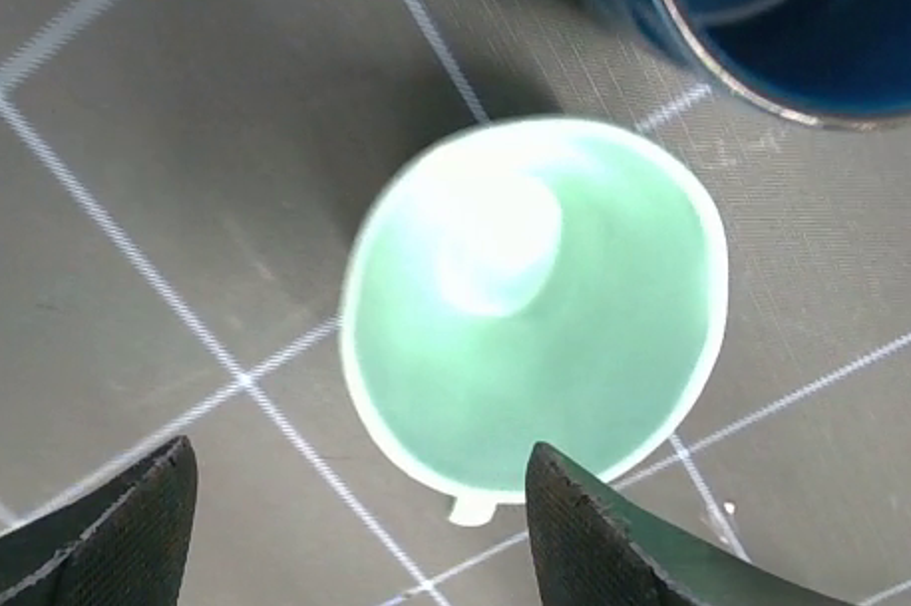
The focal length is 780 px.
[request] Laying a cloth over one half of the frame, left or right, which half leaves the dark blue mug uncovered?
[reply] left
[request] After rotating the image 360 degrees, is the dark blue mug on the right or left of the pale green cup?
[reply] right
